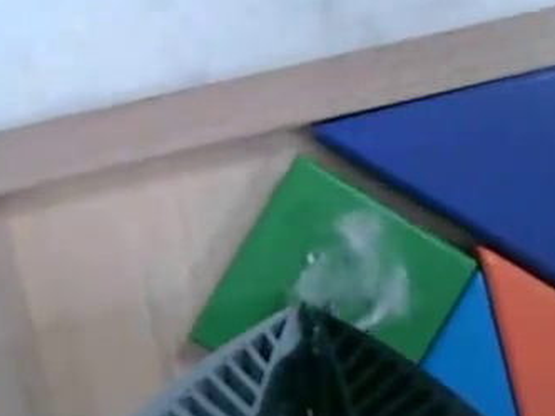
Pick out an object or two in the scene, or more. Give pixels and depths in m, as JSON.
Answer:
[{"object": "green square", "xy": [303, 241], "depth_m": 0.117}]

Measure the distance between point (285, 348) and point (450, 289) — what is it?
0.089 feet

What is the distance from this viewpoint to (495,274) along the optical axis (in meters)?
0.12

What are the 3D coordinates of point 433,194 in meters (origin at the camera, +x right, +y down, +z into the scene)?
(0.024, -0.002, 0.116)

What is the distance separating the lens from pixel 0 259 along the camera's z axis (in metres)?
0.12

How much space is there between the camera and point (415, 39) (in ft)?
0.38

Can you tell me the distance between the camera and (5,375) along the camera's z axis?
121 millimetres

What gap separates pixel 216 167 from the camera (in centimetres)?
11.9

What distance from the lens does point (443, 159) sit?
0.378 ft

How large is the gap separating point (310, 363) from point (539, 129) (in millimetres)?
51

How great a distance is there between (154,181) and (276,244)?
0.02 m

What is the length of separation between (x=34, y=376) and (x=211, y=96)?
0.05 meters

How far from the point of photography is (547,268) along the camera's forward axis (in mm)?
116

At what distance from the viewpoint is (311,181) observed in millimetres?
116

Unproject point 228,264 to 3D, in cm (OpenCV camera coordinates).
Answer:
(-0.8, 0.9, 12.0)
